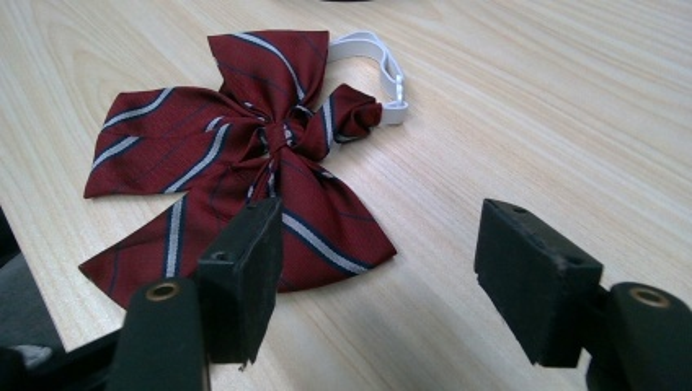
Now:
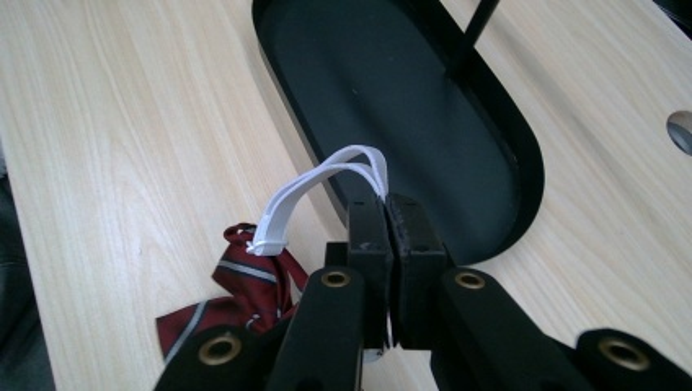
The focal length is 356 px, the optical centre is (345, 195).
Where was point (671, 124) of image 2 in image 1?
out of view
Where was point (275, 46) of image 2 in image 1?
out of view
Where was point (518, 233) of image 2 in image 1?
out of view
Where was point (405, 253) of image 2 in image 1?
on the gripper
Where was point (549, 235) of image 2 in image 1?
out of view
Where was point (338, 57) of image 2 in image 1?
out of view
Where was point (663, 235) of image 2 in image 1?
out of view
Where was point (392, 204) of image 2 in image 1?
on the gripper
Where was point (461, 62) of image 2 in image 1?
out of view
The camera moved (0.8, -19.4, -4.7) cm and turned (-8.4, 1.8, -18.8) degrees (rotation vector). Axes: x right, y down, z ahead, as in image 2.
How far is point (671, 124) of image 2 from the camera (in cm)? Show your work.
Match in image 1: out of view, so can't triangulate
Depth by eye ≈ 32.6 cm
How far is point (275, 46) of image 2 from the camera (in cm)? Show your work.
Match in image 1: out of view, so can't triangulate
Depth by eye ≈ 30.4 cm
